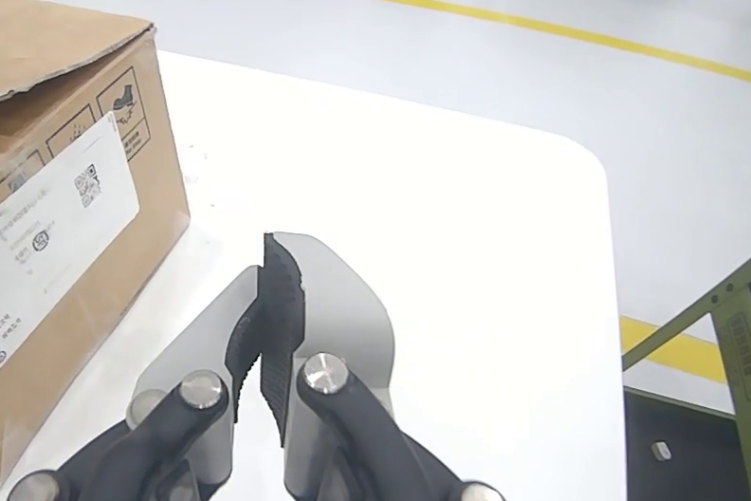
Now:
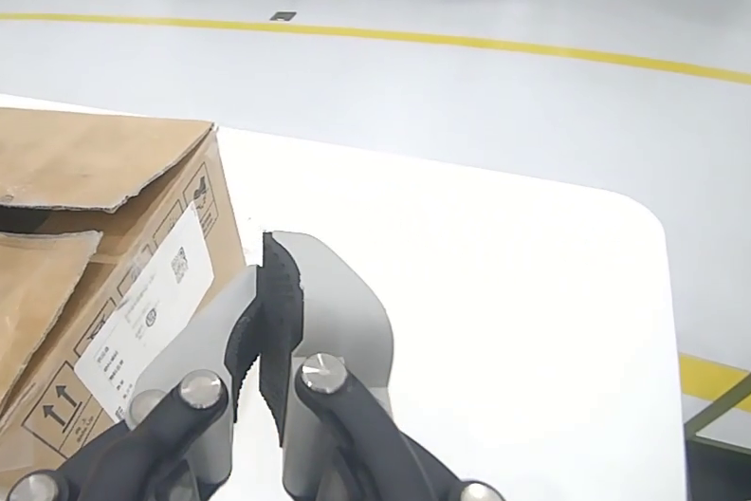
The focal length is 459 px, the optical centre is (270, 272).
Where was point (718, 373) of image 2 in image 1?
[631, 328]
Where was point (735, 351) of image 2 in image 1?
[647, 307]
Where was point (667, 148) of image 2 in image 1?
[598, 118]
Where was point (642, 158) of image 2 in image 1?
[575, 126]
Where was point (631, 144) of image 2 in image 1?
[566, 112]
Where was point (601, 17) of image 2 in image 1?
out of view
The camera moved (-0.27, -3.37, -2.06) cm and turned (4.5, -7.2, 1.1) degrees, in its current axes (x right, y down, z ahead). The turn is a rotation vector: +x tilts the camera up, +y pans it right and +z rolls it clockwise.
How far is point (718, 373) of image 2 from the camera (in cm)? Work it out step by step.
In image 1: (631, 328)
Lens distortion: too large to triangulate
Estimated depth ≈ 89.4 cm
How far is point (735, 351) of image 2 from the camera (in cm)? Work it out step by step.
In image 1: (647, 307)
Lens distortion: too large to triangulate
Estimated depth ≈ 92.0 cm
